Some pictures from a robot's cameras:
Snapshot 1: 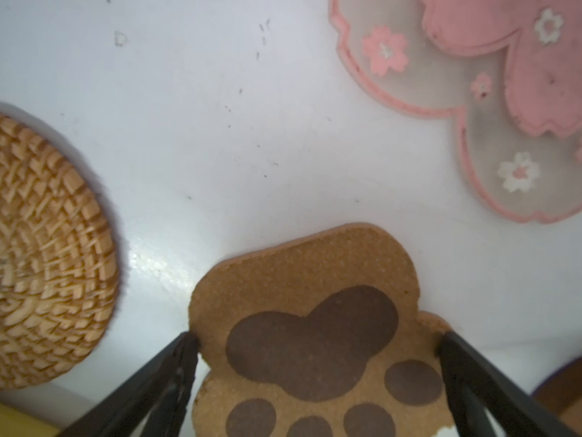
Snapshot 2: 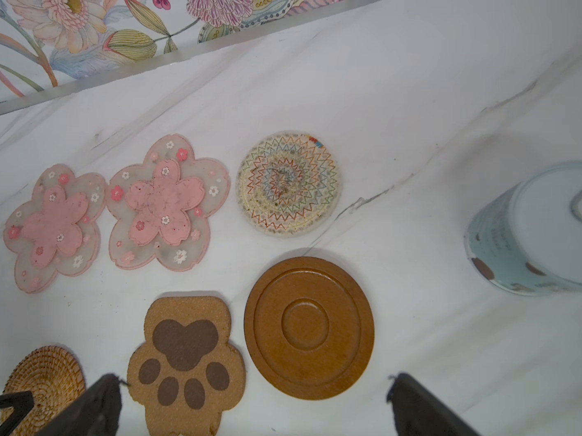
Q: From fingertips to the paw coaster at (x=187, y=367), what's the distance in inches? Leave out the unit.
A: 7.2
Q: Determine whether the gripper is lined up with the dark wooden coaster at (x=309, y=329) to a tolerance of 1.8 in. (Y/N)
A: N
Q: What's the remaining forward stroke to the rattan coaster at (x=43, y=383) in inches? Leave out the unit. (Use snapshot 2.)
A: 5.2
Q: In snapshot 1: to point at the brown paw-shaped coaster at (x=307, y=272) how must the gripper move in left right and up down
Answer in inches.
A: 0.1 to the left, 1.1 up
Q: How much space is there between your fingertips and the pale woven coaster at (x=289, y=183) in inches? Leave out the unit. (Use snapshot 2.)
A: 8.1
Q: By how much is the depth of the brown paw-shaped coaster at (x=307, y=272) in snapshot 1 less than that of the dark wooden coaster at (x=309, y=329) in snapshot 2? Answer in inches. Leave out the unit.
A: 5.8
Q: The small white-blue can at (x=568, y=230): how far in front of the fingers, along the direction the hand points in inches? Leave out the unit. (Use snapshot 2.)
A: 3.3
